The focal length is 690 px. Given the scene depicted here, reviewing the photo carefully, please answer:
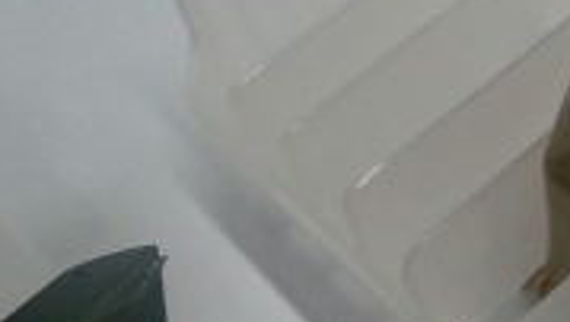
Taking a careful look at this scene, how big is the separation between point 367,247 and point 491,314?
52 mm

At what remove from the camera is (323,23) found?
0.694 feet

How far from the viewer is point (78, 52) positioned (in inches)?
13.11

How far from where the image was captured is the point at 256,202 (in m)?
0.259

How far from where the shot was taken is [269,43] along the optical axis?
24.0 cm

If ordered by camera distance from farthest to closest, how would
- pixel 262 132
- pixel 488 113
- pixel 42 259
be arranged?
pixel 42 259
pixel 262 132
pixel 488 113

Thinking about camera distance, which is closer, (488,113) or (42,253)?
(488,113)

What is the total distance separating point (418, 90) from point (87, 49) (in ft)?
0.587

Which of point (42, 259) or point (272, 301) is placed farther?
point (42, 259)

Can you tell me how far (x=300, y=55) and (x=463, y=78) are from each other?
0.051 metres

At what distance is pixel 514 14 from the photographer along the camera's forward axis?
218 millimetres

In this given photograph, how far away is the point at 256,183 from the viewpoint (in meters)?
0.264

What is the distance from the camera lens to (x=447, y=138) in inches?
7.16

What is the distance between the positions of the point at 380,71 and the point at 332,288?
0.076 meters

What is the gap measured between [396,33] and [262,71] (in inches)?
1.84

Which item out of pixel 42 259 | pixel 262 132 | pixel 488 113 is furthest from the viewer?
pixel 42 259

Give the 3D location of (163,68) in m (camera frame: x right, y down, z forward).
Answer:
(-0.049, -0.038, 0.313)

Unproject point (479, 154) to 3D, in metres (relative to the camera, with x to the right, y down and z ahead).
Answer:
(0.055, -0.002, 0.192)

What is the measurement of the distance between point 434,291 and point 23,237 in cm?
16.9

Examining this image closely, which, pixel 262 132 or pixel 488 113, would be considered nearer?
pixel 488 113

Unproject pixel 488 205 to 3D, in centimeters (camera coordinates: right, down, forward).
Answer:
(5.1, 1.1, 16.7)

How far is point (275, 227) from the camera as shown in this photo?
251 mm

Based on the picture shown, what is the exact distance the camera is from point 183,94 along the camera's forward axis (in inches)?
11.85
